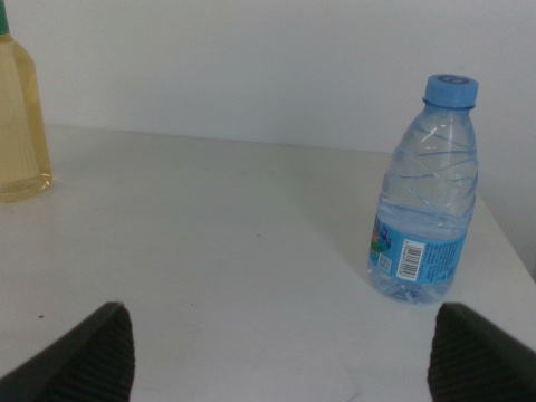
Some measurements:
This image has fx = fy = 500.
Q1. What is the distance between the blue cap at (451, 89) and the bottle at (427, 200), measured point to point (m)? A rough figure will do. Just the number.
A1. 0.08

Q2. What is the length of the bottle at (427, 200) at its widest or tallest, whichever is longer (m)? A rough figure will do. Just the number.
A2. 0.17

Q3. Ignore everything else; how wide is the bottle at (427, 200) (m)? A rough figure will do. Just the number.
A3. 0.06

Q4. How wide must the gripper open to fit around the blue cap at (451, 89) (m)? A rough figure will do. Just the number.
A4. 0.03

